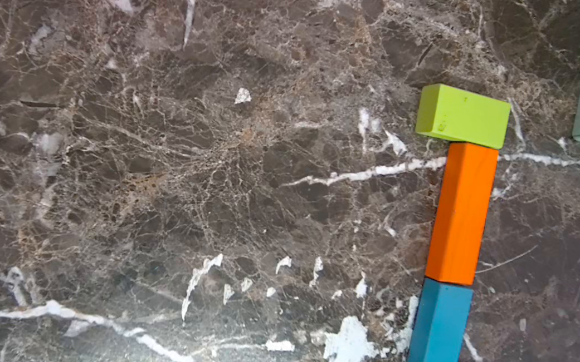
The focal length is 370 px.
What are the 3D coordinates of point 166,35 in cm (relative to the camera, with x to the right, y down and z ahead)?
(-6.9, -7.6, 19.8)

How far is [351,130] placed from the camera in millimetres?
258

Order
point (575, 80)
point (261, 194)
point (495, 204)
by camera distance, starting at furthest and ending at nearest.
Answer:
point (575, 80)
point (495, 204)
point (261, 194)

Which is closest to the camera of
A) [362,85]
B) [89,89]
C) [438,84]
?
[89,89]

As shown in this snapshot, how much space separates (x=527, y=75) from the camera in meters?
0.321

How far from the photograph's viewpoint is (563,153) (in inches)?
13.58

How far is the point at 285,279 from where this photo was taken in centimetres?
24.5

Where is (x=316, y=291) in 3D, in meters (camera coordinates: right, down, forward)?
(0.014, 0.069, 0.256)

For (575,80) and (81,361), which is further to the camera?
(575,80)

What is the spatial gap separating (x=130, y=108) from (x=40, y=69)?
48mm

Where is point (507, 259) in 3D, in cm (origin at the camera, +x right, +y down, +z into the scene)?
(16.1, 5.7, 33.0)

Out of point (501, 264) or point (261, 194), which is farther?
point (501, 264)

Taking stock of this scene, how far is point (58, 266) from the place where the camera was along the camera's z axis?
0.182 m

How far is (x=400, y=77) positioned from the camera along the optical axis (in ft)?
0.888

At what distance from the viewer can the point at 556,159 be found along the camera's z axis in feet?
1.124

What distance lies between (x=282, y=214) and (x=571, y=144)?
0.249 meters

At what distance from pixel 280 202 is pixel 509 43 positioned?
0.204 m

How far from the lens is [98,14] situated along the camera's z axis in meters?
0.181

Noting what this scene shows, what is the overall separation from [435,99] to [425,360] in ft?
0.544

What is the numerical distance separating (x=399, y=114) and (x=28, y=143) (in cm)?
23.0

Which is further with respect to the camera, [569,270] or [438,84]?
[569,270]

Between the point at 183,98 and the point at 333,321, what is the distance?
6.67 inches

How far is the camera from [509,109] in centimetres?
29.3
